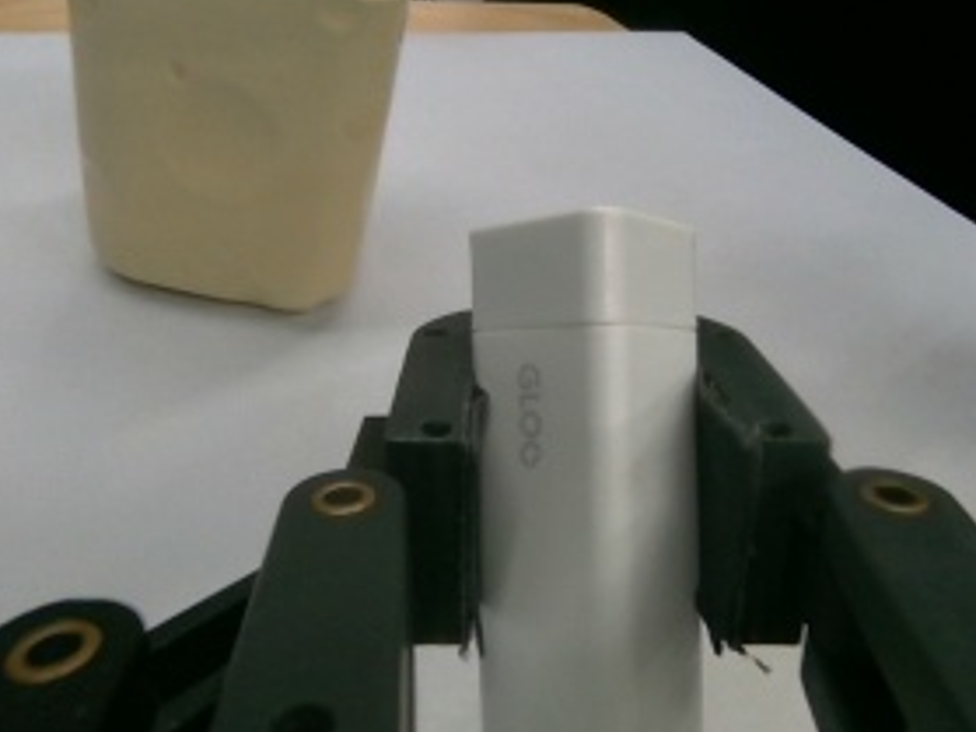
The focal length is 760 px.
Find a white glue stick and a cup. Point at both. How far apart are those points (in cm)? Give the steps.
White glue stick: pixel (582, 274), depth: about 8.4 cm
Cup: pixel (239, 8), depth: about 17.9 cm
Gap across the image: about 9.9 cm
Depth gap = 17.9 - 8.4 = 9.5 cm
Total distance = sqrt(gap across the image^2 + depth gap^2) = sqrt(9.9^2 + 9.5^2) = 13.7 cm
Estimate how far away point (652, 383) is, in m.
0.09
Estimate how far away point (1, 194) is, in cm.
25.6
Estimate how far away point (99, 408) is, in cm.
20.5
